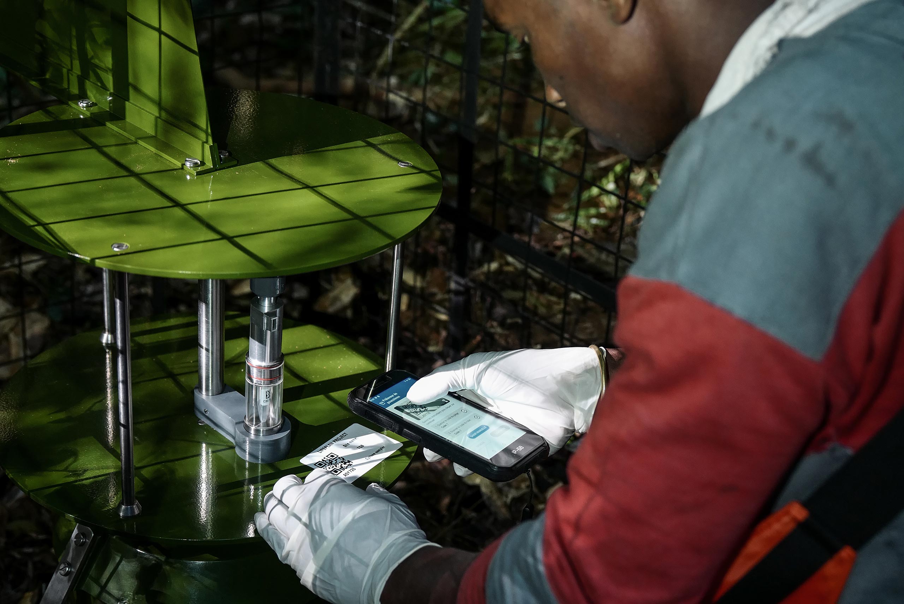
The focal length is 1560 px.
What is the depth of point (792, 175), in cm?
78.4
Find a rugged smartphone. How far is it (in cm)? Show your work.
Pixel: (451, 428)
Endpoints: (354, 390), (540, 460)
Apparent size = √((540 − 354)² + (460 − 390)²) = 199 px
Actual size ≈ 14.9 cm
Distance from the camera = focal length × actual size ÷ apparent size = 1560 × 14.9 ÷ 199 = 116.8 cm
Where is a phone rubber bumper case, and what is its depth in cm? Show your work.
Pixel: (444, 444)
Endpoints: (348, 395), (541, 460)
Apparent size = √((541 − 348)² + (460 − 395)²) = 204 px
Actual size ≈ 15.1 cm
Distance from the camera = focal length × actual size ÷ apparent size = 1560 × 15.1 ÷ 204 = 115.5 cm
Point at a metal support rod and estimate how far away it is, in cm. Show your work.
Pixel: (125, 397)
Endpoints: (119, 272), (128, 516)
Apparent size = √((128 − 119)² + (516 − 272)²) = 244 px
Actual size ≈ 17.4 cm
Distance from the camera = focal length × actual size ÷ apparent size = 1560 × 17.4 ÷ 244 = 111.2 cm
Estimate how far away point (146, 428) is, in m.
1.27
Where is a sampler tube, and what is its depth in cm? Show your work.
Pixel: (265, 360)
Endpoints: (261, 434), (267, 280)
Apparent size = √((267 − 261)² + (434 − 280)²) = 154 px
Actual size ≈ 11.6 cm
Distance from the camera = focal length × actual size ÷ apparent size = 1560 × 11.6 ÷ 154 = 117.5 cm
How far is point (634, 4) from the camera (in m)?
0.85
